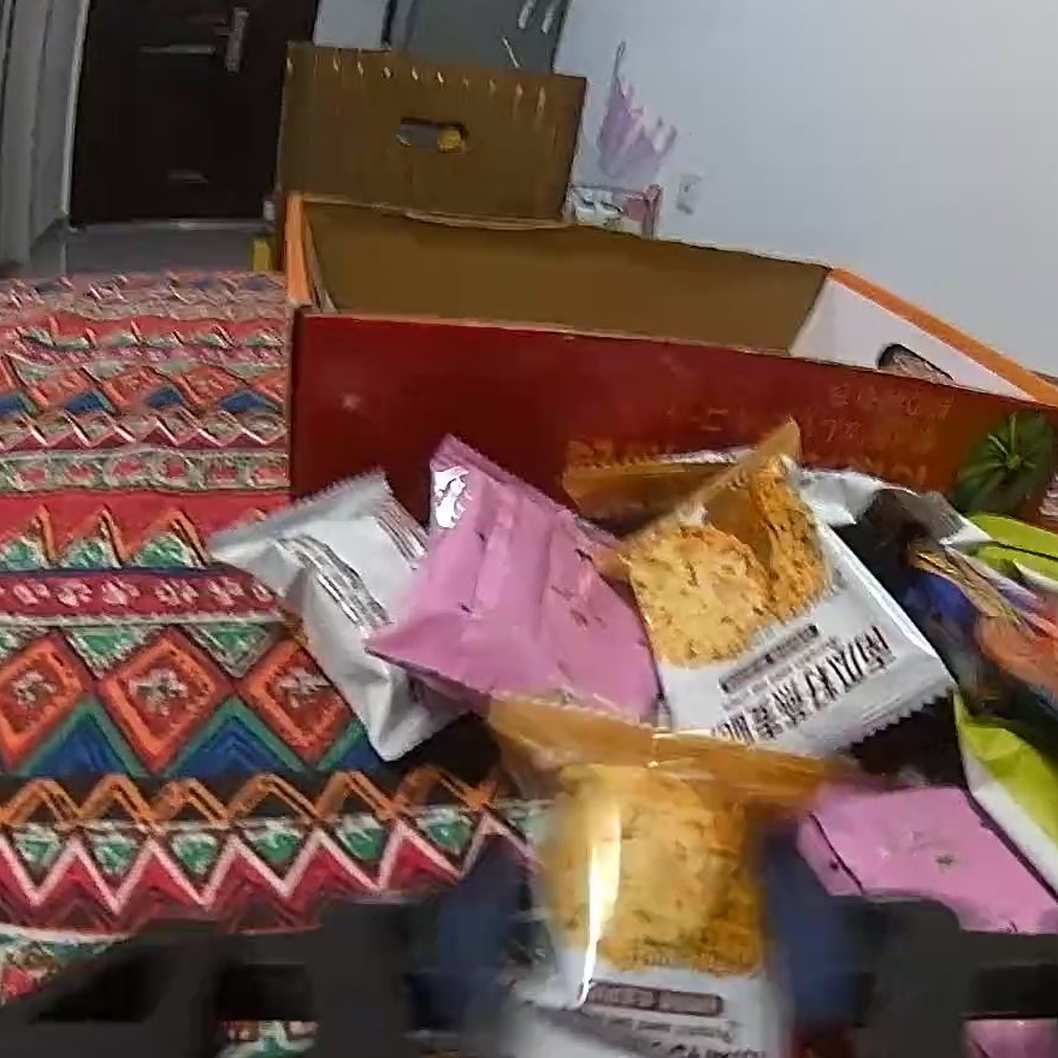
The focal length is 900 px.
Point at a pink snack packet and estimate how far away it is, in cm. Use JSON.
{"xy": [507, 610], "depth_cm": 20.0}
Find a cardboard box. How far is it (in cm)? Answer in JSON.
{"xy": [554, 349], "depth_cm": 26.3}
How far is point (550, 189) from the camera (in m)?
1.07
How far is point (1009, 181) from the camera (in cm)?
101.3
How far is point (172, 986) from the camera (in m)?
0.07
